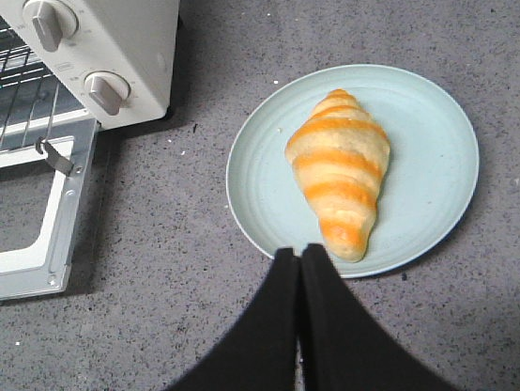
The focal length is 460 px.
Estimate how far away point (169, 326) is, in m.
0.346
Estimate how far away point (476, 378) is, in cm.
28.4
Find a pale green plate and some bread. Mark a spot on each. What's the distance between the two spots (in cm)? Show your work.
Pale green plate: at (432, 176), depth ~ 36.4 cm
Bread: at (340, 168), depth ~ 33.9 cm
Offset across the image ~ 7.5 cm
Depth offset = 36.4 - 33.9 = 2.5 cm
Total distance = sqrt(offset across the image**2 + depth offset**2) = sqrt(7.5**2 + 2.5**2) = 7.9 cm
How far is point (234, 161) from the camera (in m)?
0.394
